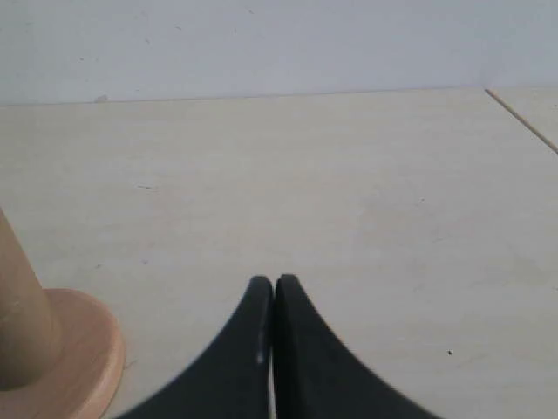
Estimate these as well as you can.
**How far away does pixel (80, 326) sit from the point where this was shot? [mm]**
Around 289 mm

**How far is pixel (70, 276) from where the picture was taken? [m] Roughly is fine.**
Around 0.36 m

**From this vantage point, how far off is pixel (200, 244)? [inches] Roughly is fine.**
Around 15 in

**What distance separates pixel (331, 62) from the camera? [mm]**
Around 642 mm

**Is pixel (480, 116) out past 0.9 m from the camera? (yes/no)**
No

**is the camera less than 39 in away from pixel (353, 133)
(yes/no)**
Yes

